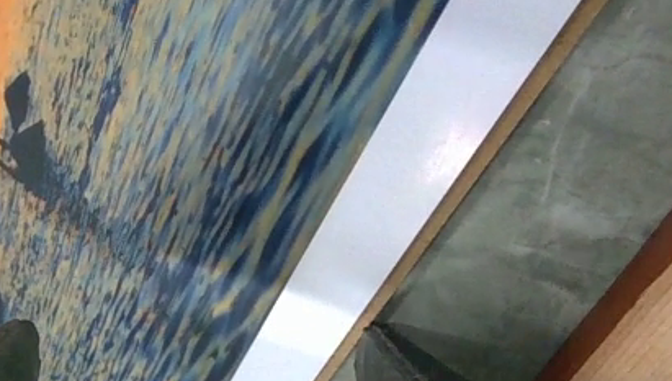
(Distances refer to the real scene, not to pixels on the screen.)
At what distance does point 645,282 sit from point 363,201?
0.049 metres

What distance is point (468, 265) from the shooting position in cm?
13.7

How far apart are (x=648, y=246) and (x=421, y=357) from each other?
0.041m

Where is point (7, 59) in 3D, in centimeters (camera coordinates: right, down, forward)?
(-7.6, -3.1, 15.7)

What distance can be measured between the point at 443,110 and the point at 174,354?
0.097 m

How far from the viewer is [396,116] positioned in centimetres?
12.9

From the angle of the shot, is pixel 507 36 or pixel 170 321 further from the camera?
pixel 170 321

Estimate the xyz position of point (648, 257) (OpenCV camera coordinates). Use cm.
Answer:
(5.0, 1.1, 12.3)

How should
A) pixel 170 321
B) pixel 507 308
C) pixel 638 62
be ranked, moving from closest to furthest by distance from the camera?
pixel 638 62
pixel 507 308
pixel 170 321

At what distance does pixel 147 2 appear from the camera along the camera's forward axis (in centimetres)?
13.8

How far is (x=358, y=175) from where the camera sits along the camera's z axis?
0.449 feet

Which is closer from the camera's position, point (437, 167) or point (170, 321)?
point (437, 167)

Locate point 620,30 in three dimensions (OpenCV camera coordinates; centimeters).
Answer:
(4.0, -2.3, 11.2)

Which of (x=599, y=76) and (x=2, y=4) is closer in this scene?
(x=599, y=76)

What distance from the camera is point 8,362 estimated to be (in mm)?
117

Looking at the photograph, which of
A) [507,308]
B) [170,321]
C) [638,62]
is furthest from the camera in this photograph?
[170,321]

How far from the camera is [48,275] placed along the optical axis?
0.604 feet

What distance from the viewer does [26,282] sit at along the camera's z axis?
18.9cm

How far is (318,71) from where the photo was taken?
131 mm

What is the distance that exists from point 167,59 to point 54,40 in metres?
0.029

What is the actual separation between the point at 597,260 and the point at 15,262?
146 mm

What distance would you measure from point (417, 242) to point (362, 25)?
41 mm

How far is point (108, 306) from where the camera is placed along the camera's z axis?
7.06 inches
